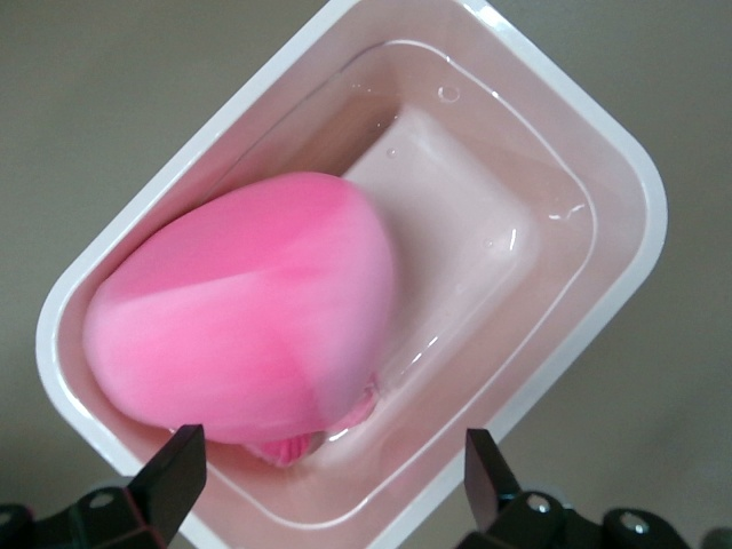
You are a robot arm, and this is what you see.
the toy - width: 7.4 inches.
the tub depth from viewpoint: 9.7 inches.
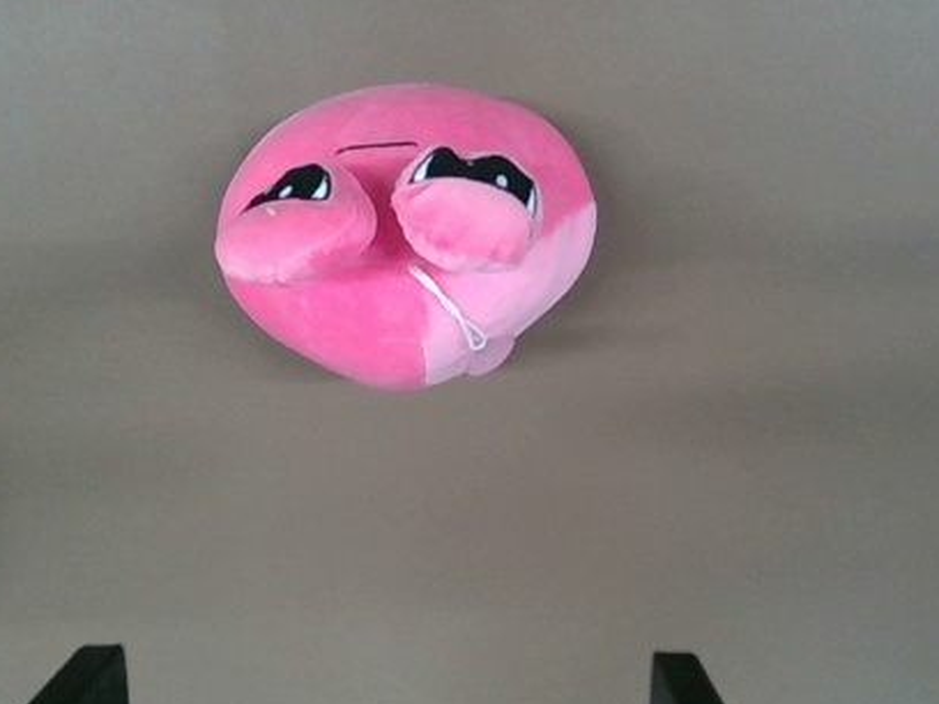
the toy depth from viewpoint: 14.1 inches.
